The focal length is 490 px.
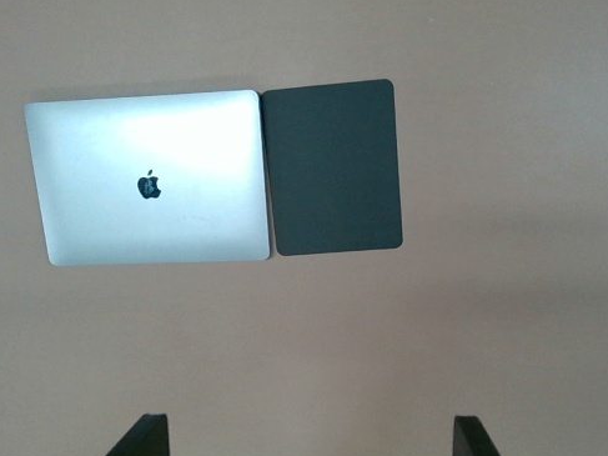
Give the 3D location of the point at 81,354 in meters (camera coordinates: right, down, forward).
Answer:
(-0.313, 0.179, 0.697)

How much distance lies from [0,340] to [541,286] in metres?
0.75

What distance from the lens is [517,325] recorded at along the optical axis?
2.003ft

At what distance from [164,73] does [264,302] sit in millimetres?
317

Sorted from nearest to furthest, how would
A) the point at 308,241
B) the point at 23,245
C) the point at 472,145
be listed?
the point at 472,145
the point at 308,241
the point at 23,245

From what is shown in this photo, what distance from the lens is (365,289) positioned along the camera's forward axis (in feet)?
2.07

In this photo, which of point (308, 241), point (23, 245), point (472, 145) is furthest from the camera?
point (23, 245)

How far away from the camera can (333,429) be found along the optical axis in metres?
0.67

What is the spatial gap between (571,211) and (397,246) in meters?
0.22

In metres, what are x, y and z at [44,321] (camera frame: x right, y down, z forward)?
(-0.363, 0.132, 0.697)

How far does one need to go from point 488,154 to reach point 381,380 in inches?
12.94

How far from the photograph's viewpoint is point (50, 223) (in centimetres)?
67.0

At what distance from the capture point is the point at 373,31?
0.58m

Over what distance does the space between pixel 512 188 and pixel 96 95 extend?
53.6 centimetres

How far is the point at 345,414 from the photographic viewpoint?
2.162 feet

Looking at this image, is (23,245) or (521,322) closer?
(521,322)

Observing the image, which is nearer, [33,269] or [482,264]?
[482,264]

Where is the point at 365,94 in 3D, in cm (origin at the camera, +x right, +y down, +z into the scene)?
(7.5, -16.2, 59.5)

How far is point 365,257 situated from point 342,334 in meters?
0.11

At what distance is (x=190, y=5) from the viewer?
610mm

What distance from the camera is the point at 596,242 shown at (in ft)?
1.91

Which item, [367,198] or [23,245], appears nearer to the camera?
[367,198]

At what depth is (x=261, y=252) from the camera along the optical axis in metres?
0.63
